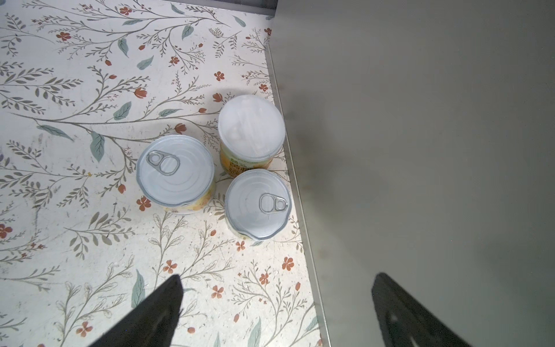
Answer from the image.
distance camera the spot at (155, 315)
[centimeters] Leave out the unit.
7.4
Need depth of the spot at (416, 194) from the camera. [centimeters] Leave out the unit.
12.6
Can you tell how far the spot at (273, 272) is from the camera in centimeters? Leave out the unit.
25.6
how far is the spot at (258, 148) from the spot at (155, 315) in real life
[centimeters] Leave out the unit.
15.7
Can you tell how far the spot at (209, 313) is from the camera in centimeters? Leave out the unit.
22.6
